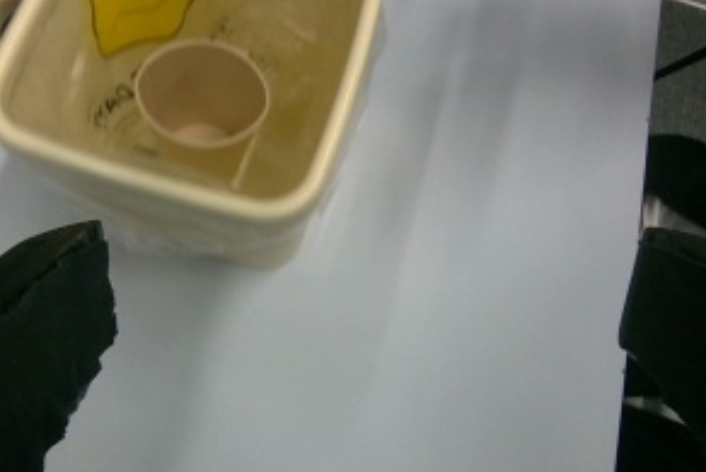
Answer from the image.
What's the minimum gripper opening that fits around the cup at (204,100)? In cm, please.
It's about 8.3 cm across.
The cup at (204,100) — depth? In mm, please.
The cup at (204,100) sits about 365 mm away.
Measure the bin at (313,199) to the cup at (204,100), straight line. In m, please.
About 0.174 m, straight-line.
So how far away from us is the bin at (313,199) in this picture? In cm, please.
The camera is 22.8 cm from the bin at (313,199).
